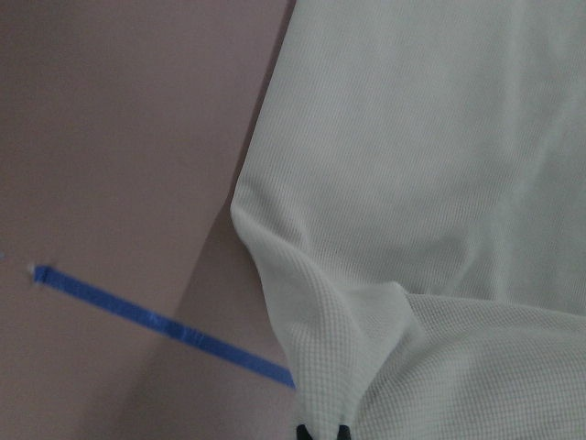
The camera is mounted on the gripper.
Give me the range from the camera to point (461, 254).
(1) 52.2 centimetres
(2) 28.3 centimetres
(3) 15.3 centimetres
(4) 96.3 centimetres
2
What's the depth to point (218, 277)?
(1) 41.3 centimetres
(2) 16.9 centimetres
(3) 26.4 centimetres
3
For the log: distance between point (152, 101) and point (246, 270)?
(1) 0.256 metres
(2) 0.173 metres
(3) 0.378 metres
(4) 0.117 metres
4
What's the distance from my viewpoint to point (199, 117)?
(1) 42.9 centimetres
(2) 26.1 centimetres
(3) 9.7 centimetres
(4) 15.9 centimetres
2
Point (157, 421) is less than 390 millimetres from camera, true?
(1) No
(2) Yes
2
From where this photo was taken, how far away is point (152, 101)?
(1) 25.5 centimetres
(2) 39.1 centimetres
1
